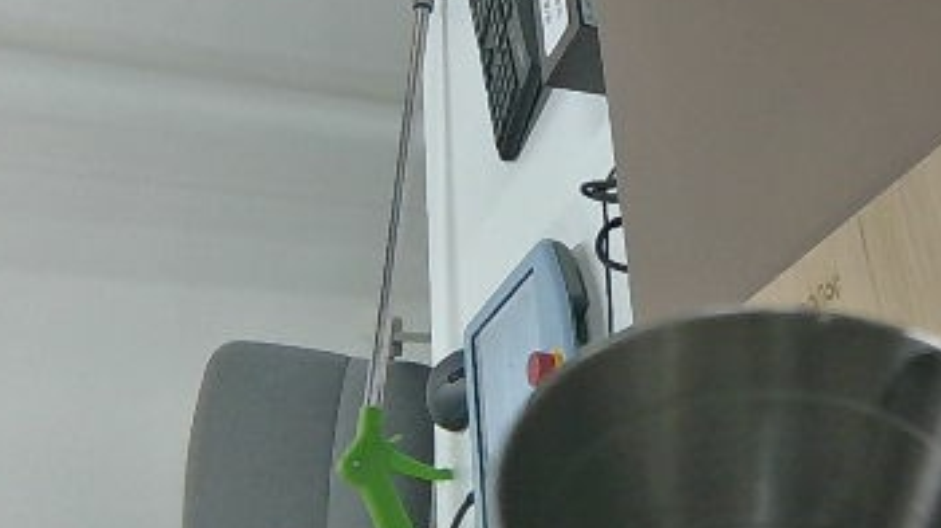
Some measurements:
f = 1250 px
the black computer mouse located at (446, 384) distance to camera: 51 inches
